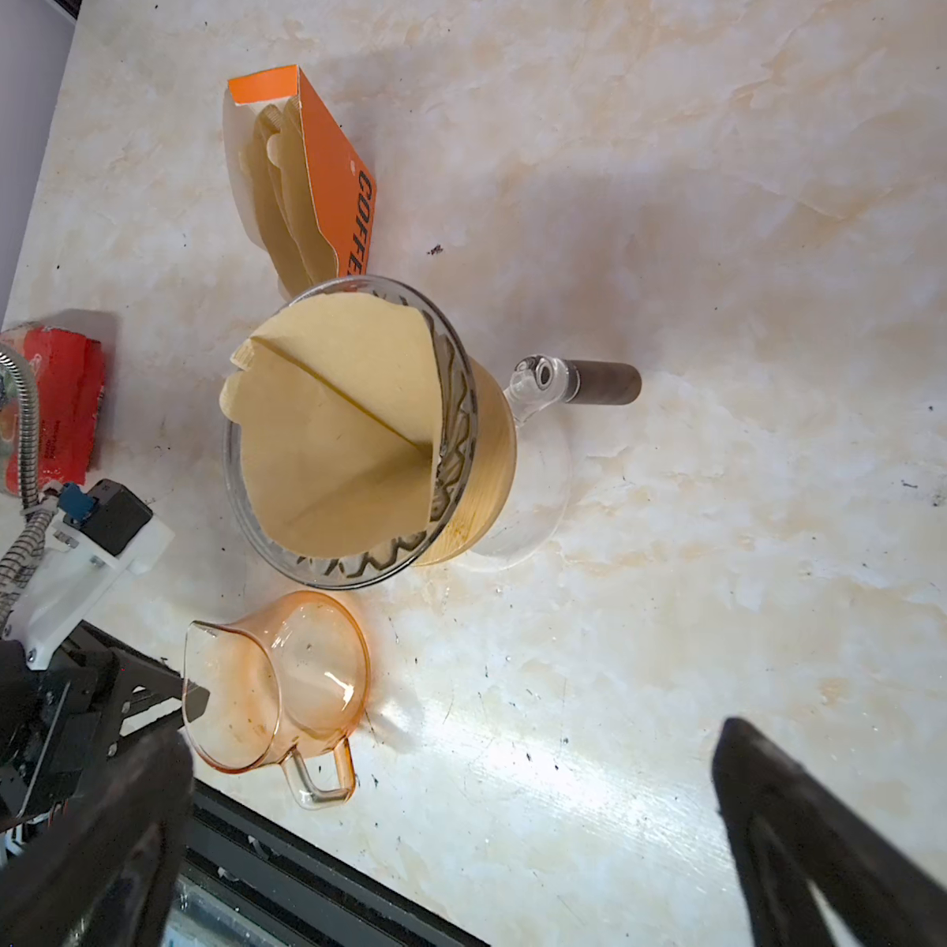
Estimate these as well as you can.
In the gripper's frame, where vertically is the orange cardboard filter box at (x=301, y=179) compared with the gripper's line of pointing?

Up by 7.9 cm.

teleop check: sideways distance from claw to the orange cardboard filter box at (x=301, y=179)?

Left by 9.2 cm.

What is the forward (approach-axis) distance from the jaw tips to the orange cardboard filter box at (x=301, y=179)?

Approx. 31.9 cm.

